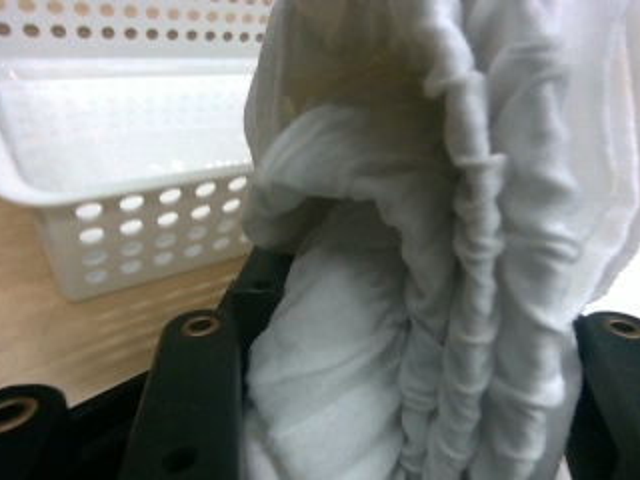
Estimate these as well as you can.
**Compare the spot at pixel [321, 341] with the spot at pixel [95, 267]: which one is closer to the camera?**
The spot at pixel [321, 341], it seems.

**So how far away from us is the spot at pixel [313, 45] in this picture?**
I'd say 2.8 inches.

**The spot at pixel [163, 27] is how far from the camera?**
About 12.8 inches.

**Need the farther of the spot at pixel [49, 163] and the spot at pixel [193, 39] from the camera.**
The spot at pixel [193, 39] is the more distant one.

